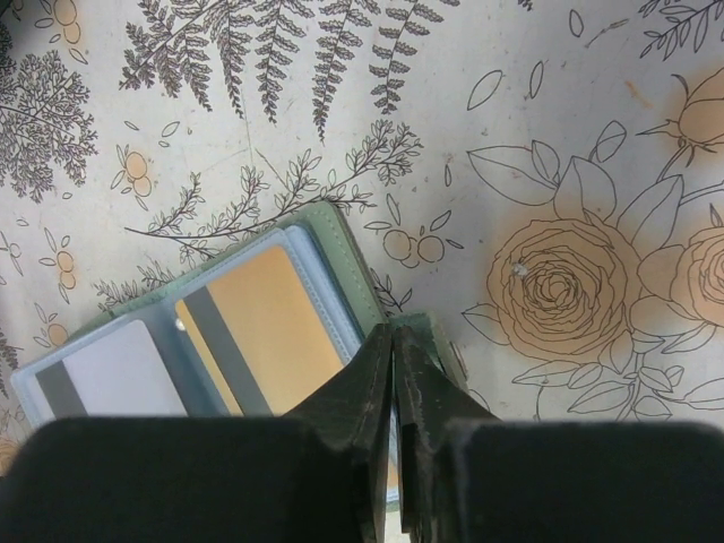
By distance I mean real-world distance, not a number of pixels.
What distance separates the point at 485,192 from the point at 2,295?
0.745ft

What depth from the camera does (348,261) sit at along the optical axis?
0.499ft

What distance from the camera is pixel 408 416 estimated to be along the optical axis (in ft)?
0.261

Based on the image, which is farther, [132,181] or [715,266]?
[132,181]

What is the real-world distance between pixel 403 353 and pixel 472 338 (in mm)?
36

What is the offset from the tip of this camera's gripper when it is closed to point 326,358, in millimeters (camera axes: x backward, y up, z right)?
(-4, -7, -21)

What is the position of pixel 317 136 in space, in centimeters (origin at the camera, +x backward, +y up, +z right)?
(-15.1, 4.1, -1.3)

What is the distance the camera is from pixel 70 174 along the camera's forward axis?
0.657 ft

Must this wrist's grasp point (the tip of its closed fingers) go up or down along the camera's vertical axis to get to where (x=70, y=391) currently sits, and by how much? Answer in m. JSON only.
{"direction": "down", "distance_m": 0.024}

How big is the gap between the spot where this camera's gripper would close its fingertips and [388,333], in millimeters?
12

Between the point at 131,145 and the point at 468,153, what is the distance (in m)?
0.124

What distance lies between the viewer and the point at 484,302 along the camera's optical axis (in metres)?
0.140

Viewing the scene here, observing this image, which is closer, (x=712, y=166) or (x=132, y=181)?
(x=712, y=166)

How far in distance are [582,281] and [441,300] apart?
0.040m

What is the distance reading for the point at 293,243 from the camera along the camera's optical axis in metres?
0.150

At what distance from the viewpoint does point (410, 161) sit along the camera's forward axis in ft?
0.461

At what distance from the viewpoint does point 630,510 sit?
0.029 meters

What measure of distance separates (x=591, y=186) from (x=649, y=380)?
5.4 centimetres

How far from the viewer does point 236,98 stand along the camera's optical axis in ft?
0.527

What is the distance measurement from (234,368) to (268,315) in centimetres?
2.7

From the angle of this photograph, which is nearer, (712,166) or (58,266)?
(712,166)

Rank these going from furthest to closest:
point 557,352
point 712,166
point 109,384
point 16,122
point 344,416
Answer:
point 16,122
point 109,384
point 557,352
point 712,166
point 344,416

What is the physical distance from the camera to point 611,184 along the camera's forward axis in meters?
0.119

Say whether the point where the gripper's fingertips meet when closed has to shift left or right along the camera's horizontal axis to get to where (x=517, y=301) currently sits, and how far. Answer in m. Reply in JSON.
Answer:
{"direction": "right", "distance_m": 0.034}

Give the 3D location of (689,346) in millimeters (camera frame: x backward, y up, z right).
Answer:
(-119, -19, 84)

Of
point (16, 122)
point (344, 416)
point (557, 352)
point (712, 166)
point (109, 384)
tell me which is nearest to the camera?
point (344, 416)

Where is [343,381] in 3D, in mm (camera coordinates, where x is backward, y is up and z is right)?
(-99, -22, -4)
